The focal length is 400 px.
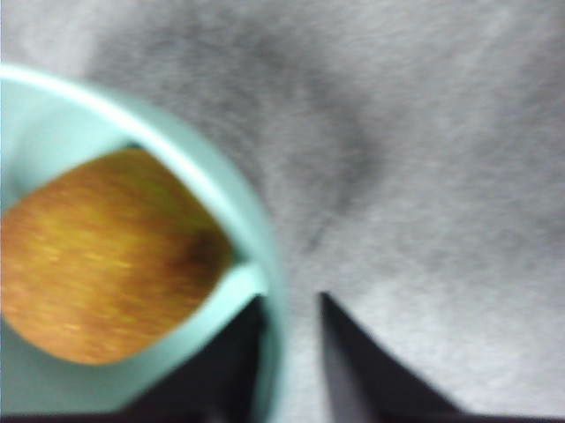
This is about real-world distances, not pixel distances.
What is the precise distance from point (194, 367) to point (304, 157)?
71 mm

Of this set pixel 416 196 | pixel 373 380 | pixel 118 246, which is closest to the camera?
pixel 373 380

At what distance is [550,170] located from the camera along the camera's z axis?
11.2 cm

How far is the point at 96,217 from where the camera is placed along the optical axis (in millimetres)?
96

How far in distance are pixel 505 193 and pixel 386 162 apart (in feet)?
0.115

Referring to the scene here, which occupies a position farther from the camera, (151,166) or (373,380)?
(151,166)

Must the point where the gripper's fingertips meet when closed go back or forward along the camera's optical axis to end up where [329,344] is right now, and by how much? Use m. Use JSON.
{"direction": "back", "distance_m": 0.021}

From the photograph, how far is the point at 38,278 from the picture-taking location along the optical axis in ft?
0.320

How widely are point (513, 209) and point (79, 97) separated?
0.386ft

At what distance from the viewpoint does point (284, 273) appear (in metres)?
0.141

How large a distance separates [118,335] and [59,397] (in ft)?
0.154

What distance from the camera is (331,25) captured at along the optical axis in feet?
0.368

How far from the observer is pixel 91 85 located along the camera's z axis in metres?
0.131

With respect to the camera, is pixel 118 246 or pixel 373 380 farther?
pixel 118 246

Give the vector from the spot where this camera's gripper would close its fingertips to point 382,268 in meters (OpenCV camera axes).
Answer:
(0.030, -0.010, 0.009)

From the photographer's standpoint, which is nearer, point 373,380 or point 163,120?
point 373,380

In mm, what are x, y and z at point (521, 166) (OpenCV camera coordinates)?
(66, -12, 113)

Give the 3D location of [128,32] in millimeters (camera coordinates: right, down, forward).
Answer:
(-50, -56, 125)

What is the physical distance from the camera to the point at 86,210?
3.79 inches

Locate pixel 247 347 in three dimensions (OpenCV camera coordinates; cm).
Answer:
(-1.0, 3.2, 9.3)

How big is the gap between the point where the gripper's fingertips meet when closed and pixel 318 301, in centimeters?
2.1

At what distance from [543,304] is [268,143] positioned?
3.93 inches

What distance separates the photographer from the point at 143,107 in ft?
0.415

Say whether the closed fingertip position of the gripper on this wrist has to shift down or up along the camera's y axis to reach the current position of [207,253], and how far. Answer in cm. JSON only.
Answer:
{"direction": "up", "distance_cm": 1.8}

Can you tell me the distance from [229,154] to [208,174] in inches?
1.41

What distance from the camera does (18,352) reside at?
5.02 inches

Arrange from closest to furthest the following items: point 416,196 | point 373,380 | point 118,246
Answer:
point 373,380
point 118,246
point 416,196
